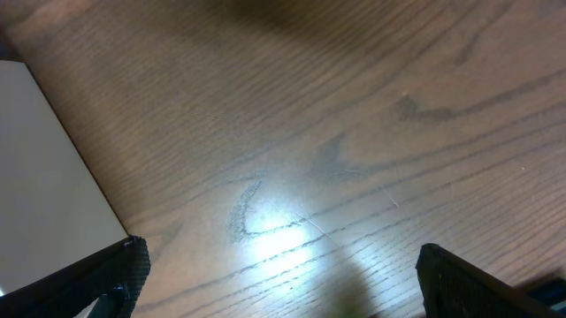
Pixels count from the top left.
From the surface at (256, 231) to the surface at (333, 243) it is 6.8 centimeters.
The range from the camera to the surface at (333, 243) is 24.9 centimeters.
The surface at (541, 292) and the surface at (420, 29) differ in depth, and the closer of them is the surface at (420, 29).
